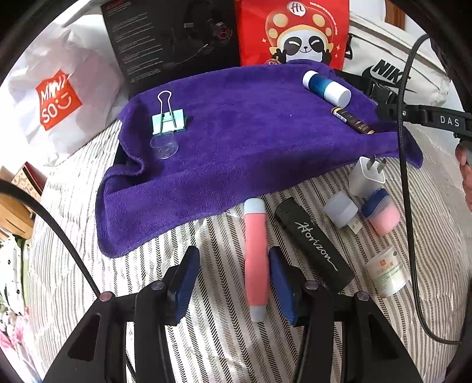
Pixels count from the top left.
Relative to the camera, what is the 3D location of the white plug? Give three values in inches along the axes x right, y down, z forward. Answer: (4.5, -0.9, 4.7)
Give three numbers, x, y, z, in inches: the position of the pink tube relative to the camera, with axes x right, y down, z forward. Answer: (0.6, 1.2, 4.5)
